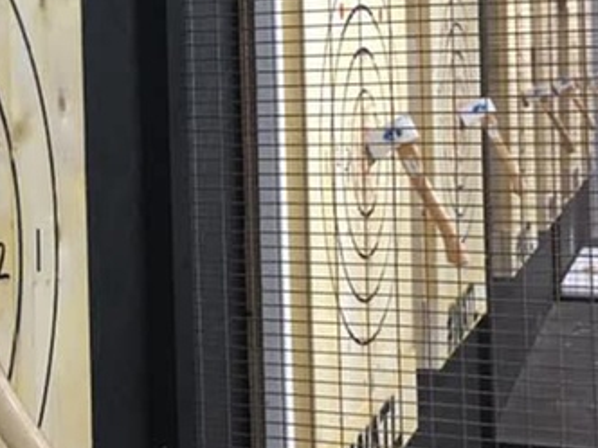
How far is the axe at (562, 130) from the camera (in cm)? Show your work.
Opposite edges: (525, 93), (574, 150)
Physical size ≈ 19.2 cm
Size in pixels = √((574 - 525)² + (150 - 93)²) = 75 px
Focal length ≈ 1300 px
Distance = focal length · physical size / size in pixels = 1300 · 19.2 / 75 = 332.8 cm
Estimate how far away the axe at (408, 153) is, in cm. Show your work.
Opposite edges: (396, 114), (456, 267)
Physical size ≈ 28.7 cm
Size in pixels = √((456 - 396)² + (267 - 114)²) = 164 px
Distance = focal length · physical size / size in pixels = 1300 · 28.7 / 164 = 227.5 cm
